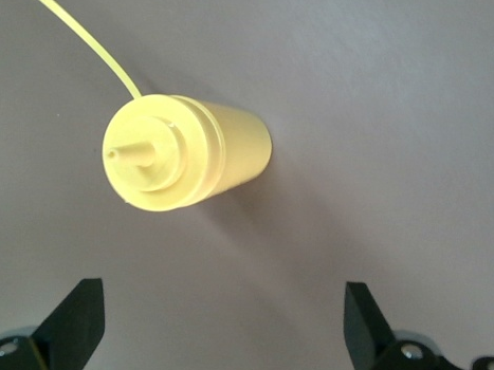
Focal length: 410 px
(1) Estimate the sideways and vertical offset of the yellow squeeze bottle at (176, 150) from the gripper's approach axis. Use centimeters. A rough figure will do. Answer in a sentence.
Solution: To center the yellow squeeze bottle at (176, 150) on the tool axis, the gripper moves 3 centimeters to the left and 5 centimeters up.
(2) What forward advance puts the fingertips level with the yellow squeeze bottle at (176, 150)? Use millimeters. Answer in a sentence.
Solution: The forward offset of the yellow squeeze bottle at (176, 150) from the gripper's fingertips along the approach axis is 39 millimeters.
